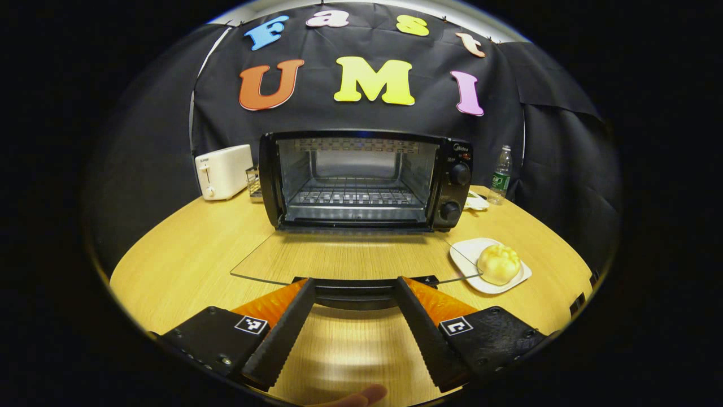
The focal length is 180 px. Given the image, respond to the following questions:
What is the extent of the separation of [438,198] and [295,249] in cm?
24.7

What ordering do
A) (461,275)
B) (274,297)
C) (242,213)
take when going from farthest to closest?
1. (242,213)
2. (461,275)
3. (274,297)

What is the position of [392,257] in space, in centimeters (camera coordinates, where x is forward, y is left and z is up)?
(25.6, -5.0, -8.4)

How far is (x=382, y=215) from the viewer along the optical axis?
0.999 feet

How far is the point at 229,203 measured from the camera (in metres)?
0.410

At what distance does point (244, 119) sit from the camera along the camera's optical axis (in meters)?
0.572

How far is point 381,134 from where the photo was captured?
22.6cm

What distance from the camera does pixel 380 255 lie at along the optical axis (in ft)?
0.862

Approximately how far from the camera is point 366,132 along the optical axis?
224mm

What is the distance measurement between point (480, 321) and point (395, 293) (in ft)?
0.291

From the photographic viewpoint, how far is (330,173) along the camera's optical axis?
0.471 m

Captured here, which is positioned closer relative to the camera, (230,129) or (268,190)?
(268,190)

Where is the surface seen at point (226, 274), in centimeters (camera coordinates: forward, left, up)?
(19.1, 19.1, -10.9)

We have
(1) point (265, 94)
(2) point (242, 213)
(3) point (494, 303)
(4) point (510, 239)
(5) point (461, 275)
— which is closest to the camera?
(3) point (494, 303)

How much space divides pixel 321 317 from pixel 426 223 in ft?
0.778

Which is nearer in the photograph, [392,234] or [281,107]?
[392,234]

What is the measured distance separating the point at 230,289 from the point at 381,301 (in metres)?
0.193

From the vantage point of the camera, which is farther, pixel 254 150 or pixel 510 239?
pixel 254 150

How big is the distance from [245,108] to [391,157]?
0.671 meters

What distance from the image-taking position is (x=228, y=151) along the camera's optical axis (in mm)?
377

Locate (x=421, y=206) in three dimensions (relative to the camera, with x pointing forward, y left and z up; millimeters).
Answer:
(308, -113, 3)

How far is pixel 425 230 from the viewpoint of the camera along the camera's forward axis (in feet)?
0.984

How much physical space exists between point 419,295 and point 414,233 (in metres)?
0.215
